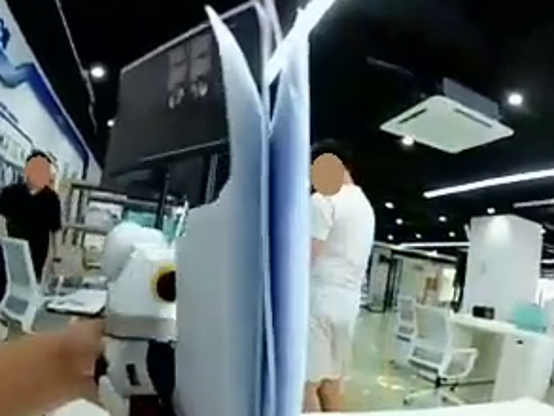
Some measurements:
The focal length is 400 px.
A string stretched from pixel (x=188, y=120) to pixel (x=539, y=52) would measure 2835 mm.
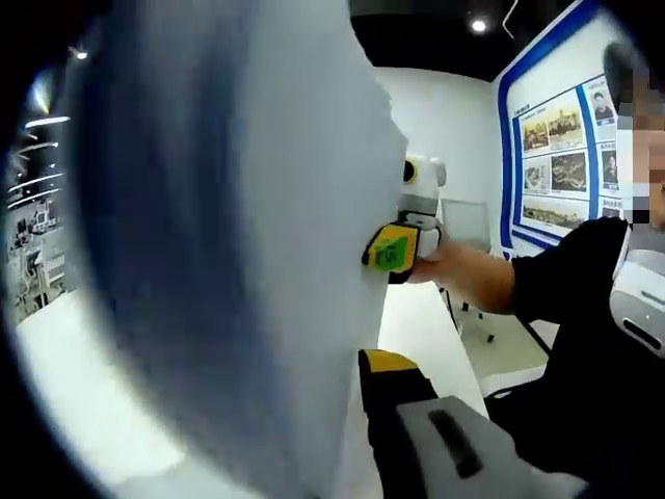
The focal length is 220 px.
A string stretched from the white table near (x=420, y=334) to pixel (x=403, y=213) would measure 259 mm.
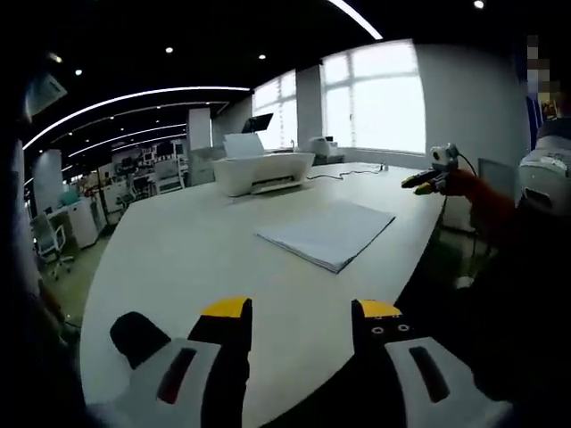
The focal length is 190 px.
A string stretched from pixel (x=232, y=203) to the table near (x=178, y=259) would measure 355 mm.
